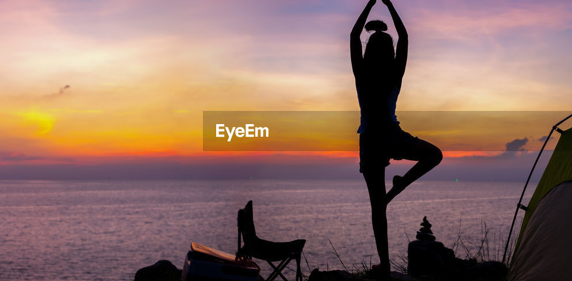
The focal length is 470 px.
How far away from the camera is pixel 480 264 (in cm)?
741

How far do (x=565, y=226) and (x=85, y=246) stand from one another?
60.9 metres

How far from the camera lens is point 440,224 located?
62286 mm

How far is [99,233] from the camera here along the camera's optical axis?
231ft

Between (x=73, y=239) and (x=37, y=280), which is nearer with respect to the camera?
(x=37, y=280)

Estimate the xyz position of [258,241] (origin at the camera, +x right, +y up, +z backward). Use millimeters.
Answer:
(-315, -1189, -5571)

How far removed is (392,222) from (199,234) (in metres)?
28.1

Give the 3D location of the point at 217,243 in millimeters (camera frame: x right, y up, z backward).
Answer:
(-7641, -11551, -53210)

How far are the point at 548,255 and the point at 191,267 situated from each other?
4.29 m

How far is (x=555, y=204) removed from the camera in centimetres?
597

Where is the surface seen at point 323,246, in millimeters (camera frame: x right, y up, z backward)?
(3787, -10671, -46909)

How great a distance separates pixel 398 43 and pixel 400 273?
11.7 ft

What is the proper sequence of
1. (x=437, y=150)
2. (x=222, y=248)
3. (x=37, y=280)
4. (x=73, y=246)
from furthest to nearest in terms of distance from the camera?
(x=73, y=246), (x=222, y=248), (x=37, y=280), (x=437, y=150)

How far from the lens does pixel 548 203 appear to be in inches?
244

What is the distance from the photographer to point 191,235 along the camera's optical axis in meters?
63.5

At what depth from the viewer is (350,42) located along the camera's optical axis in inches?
219

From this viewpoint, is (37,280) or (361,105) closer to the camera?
(361,105)

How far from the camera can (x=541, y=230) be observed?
5.98m

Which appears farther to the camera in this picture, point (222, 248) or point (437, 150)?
point (222, 248)

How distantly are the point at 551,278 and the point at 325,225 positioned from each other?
205 feet

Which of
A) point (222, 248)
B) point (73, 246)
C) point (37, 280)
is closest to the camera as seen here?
point (37, 280)

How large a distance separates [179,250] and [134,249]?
19.2ft

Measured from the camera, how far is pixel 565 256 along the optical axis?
530 cm
